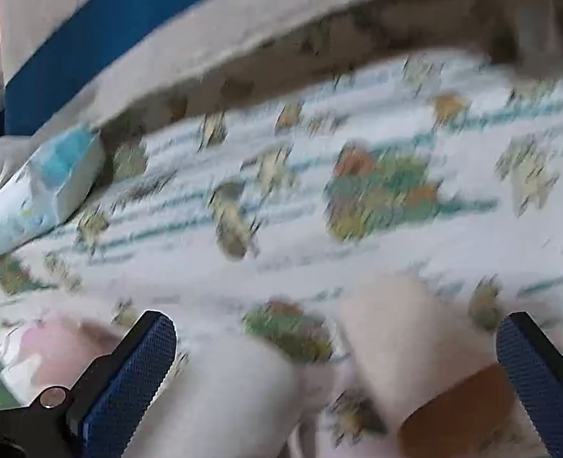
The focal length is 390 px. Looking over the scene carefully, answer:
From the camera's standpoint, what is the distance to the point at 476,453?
172 mm

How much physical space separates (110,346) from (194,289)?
15.4 cm

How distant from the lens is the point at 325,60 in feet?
1.145

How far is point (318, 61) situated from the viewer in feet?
1.152

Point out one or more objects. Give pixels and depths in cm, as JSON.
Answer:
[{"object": "beige cup", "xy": [425, 376], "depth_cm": 16.1}, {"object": "grey cup", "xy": [222, 420], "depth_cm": 19.1}]

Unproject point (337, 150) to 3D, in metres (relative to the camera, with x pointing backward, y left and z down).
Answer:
(-0.234, -0.034, -0.048)

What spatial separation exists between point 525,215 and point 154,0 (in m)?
0.309

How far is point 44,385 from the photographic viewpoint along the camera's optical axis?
271 millimetres

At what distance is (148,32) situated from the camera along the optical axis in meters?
0.268

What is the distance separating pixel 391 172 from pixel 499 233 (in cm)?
8.8

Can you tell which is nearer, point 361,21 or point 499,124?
point 499,124

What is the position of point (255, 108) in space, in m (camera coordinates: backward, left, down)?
(-0.332, 0.024, -0.105)

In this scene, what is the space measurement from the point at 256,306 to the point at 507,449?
20.5cm

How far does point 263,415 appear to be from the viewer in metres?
0.201

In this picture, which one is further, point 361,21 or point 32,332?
point 32,332

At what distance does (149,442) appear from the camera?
0.176 metres

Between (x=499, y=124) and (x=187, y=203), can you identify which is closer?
(x=499, y=124)

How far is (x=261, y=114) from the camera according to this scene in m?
0.324
